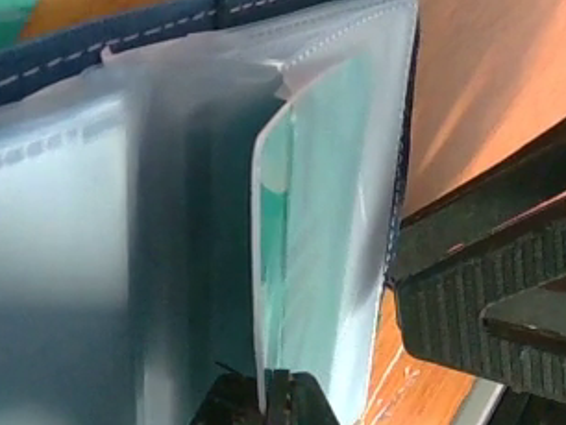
Between the point at (435, 6) and the point at (148, 235), the one more in the foreground is the point at (148, 235).
The point at (148, 235) lies at a distance from the point at (378, 263) of about 6.6 centimetres.
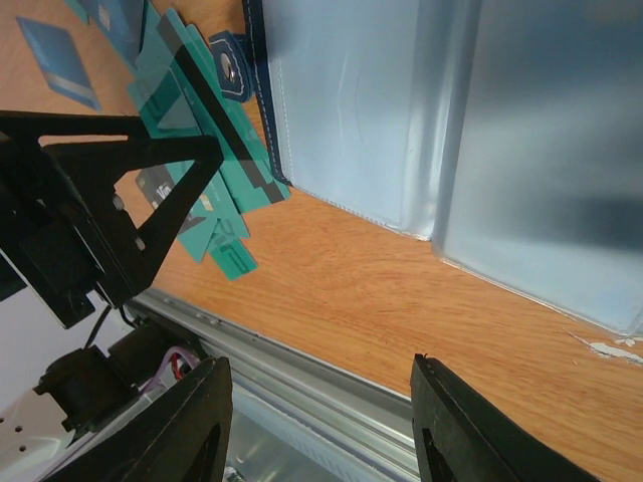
Between the point at (375, 372) and the point at (298, 113), the one more in the foreground is the point at (298, 113).
The point at (386, 438) lies at a distance from the point at (605, 222) of about 22.2 centimetres.
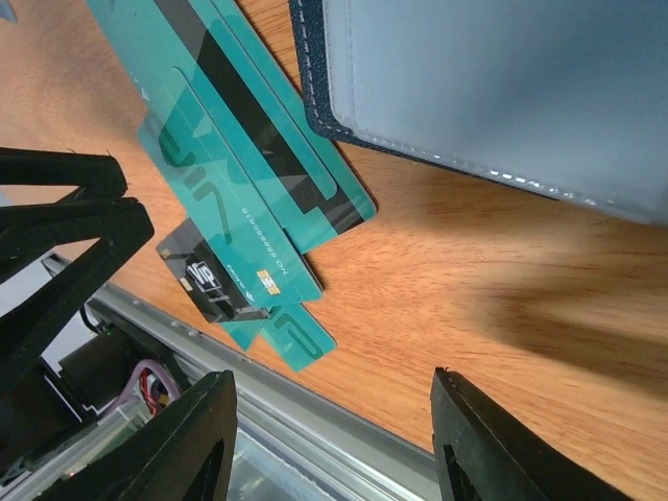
Between the point at (137, 379) and the point at (386, 435), the one more in the foreground is the point at (386, 435).
The point at (386, 435) lies at a distance from the point at (361, 415) of about 4.2 centimetres.
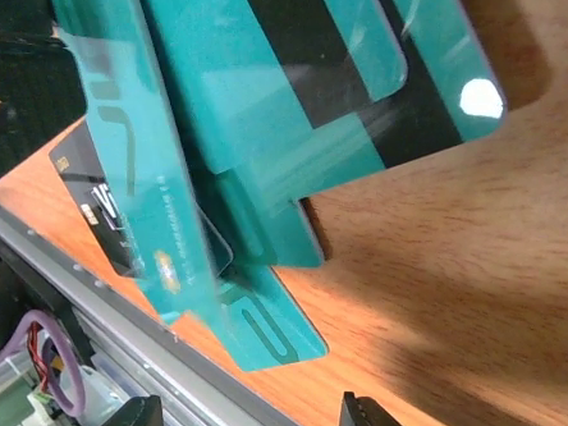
Between the point at (366, 349) and the point at (221, 21), the one more in the foreground is the point at (221, 21).
The point at (18, 17) lies at a distance from the point at (338, 42) of about 9.0 centimetres.
